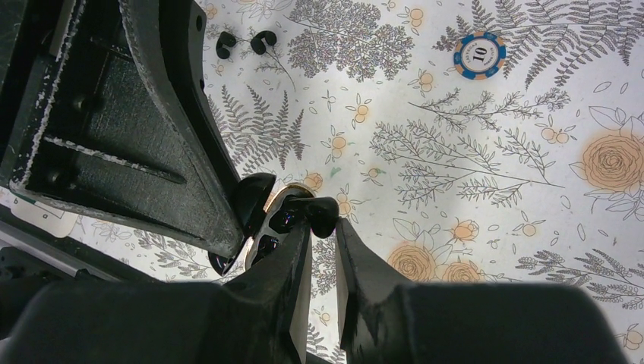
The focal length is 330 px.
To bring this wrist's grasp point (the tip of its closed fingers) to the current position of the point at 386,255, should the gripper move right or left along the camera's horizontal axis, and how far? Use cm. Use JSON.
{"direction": "right", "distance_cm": 5.5}

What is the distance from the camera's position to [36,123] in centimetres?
11.3

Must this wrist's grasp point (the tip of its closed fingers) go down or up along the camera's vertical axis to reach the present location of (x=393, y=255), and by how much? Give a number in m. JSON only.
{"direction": "down", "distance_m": 0.043}

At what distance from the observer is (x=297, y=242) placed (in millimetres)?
111

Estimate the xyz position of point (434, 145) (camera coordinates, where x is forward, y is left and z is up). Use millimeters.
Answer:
(281, -94, 34)

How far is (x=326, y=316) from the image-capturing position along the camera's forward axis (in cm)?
30.3

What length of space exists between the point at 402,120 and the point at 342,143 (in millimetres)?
58

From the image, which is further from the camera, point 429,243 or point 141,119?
point 429,243

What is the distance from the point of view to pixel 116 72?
0.124 meters

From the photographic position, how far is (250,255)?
162mm

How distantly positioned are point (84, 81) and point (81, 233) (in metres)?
0.365

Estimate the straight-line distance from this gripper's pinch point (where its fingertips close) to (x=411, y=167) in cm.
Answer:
16.0

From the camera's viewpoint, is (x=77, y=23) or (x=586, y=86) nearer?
(x=77, y=23)

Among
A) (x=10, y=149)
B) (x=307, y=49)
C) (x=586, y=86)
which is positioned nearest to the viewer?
(x=10, y=149)

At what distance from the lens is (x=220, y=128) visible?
0.345m

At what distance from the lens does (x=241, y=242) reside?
140 mm

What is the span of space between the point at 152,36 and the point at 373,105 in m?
0.205

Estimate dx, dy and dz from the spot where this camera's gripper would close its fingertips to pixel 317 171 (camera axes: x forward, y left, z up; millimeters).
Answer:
(162, 6, 32)

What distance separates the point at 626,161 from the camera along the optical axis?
24.0 cm

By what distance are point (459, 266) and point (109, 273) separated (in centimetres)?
38.6

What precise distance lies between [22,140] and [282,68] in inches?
9.61

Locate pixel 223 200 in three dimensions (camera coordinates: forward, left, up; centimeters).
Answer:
(13.6, 4.2, -0.6)

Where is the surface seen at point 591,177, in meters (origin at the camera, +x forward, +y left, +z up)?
(0.246, -0.201, 0.006)

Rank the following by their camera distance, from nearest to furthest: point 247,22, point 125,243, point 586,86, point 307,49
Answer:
point 586,86 → point 307,49 → point 247,22 → point 125,243

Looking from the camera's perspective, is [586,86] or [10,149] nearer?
[10,149]

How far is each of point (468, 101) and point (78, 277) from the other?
474 mm

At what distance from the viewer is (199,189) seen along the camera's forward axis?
0.441 feet
